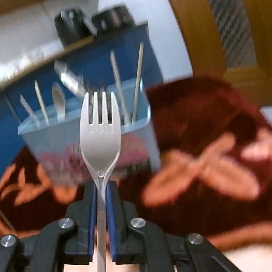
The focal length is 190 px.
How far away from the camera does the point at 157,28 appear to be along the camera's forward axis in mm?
1373

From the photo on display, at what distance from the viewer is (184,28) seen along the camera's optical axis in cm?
109.3

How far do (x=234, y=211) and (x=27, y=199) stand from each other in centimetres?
30.8

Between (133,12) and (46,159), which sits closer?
(46,159)

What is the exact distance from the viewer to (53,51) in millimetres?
1282

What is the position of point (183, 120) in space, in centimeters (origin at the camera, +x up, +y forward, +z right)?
(2.8, 33.4, 8.7)

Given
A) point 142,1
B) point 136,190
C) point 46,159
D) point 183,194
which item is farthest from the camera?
point 142,1

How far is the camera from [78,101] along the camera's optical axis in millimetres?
272

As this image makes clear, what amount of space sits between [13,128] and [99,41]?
0.706 metres

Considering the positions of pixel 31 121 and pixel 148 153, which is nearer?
pixel 148 153

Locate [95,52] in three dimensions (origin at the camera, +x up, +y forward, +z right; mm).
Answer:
(493, 1009, -218)

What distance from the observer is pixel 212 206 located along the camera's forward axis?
179 millimetres

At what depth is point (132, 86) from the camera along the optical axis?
25.8cm

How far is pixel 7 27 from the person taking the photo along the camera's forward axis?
37.14 inches

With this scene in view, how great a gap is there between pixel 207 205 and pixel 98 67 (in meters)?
1.018

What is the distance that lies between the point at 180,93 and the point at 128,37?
1021mm

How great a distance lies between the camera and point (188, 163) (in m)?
0.243
